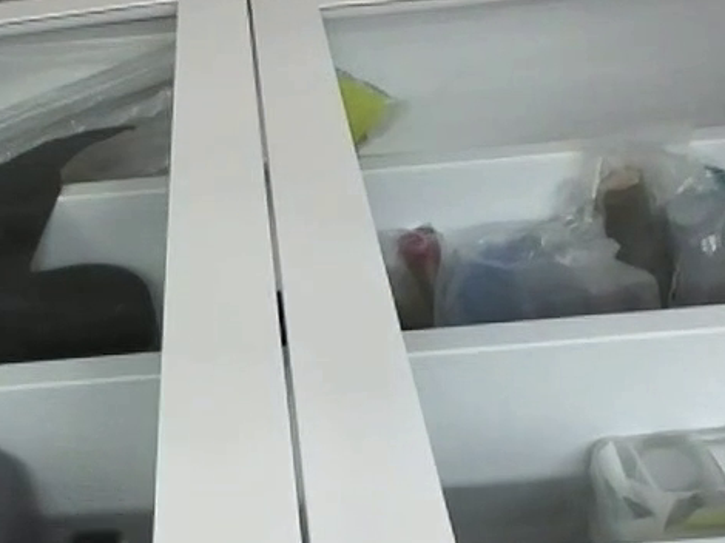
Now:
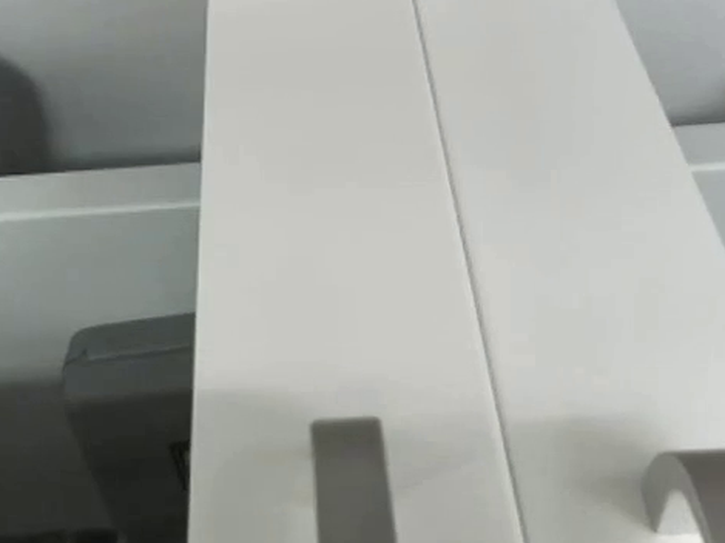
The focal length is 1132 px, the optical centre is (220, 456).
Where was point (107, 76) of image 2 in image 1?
[84, 461]
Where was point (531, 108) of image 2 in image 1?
out of view
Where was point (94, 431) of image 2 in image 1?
out of view
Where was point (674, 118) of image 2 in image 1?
[531, 483]
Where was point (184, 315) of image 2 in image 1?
out of view
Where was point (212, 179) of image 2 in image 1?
out of view
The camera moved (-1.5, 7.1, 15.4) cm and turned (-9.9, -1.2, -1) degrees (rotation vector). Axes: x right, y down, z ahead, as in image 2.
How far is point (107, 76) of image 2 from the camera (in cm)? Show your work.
In image 1: (84, 461)
Lens distortion: small
Without the rotation = (84, 461) rotated by (9.9, 1.2, 1) degrees = (108, 262)
Disparity in y = 262 - 76 = 186 px
Pixels from centre = 262 - 456 = -194 px
Depth = (focal length * move down - pixels from centre * move ahead) / disparity = (1132 * 7.1 - (-194) * 15.4) / 186 = (8037.2 - (-2987.6)) / 186 = 11024.8 / 186 = 59.3 cm
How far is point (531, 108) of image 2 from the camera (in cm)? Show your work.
In image 1: out of view, so can't triangulate
Depth by eye: about 32.5 cm
